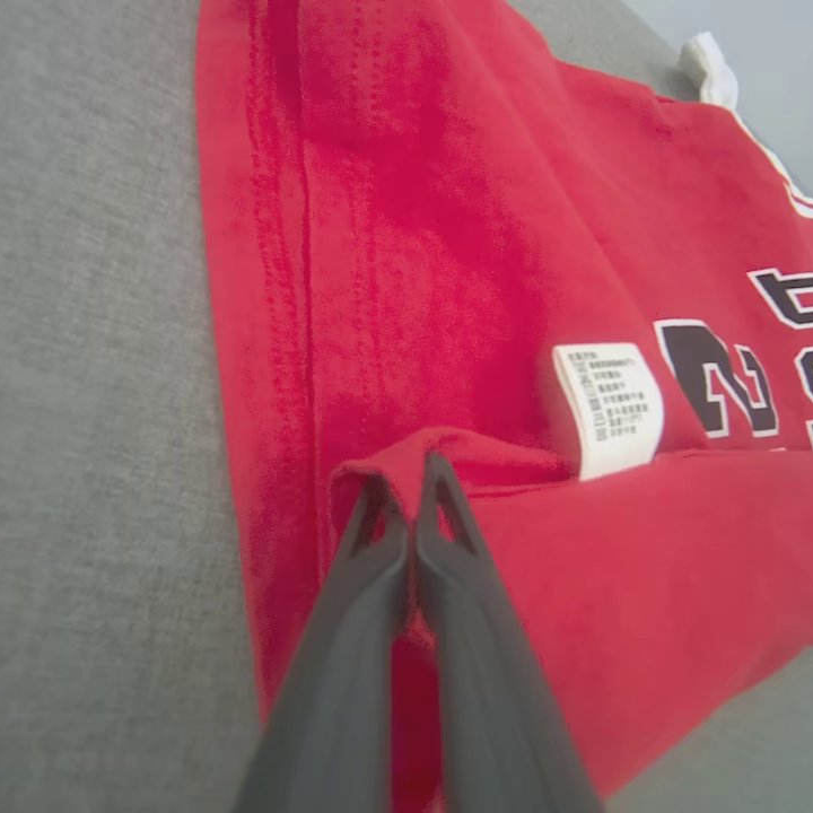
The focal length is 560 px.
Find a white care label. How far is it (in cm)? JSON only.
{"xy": [609, 385], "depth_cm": 13.5}
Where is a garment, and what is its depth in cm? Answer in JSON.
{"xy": [498, 227], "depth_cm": 14.3}
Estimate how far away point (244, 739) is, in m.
0.101
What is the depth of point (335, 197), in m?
0.134
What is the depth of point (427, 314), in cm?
13.9
